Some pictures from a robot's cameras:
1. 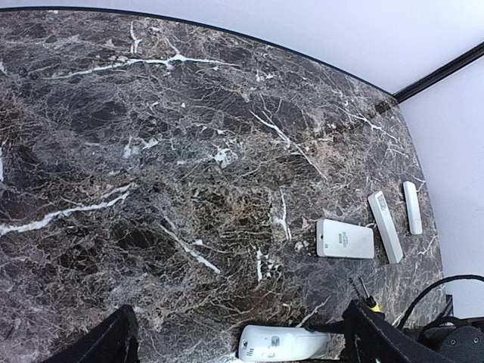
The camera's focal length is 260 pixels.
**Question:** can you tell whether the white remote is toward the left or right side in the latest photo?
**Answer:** right

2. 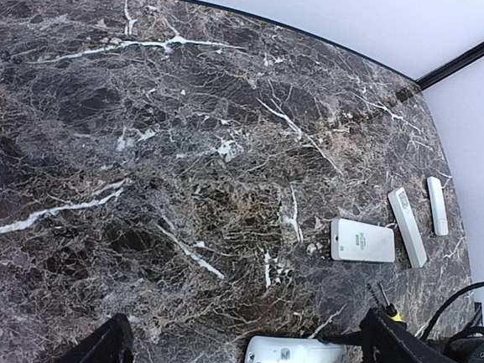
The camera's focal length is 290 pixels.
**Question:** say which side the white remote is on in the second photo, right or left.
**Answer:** right

